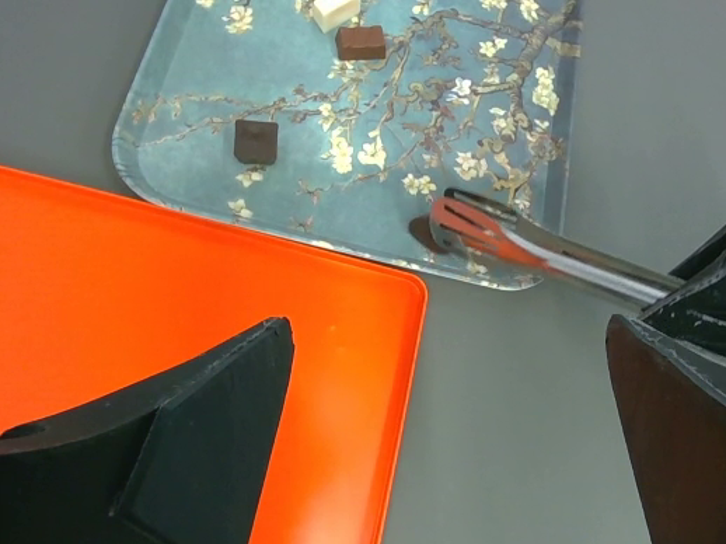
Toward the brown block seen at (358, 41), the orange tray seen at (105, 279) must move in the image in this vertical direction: up.
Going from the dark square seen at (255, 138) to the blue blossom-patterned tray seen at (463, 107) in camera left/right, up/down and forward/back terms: 13.8 centimetres to the right, 3.9 centimetres up and 7.1 centimetres forward.
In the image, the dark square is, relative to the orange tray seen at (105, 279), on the right.
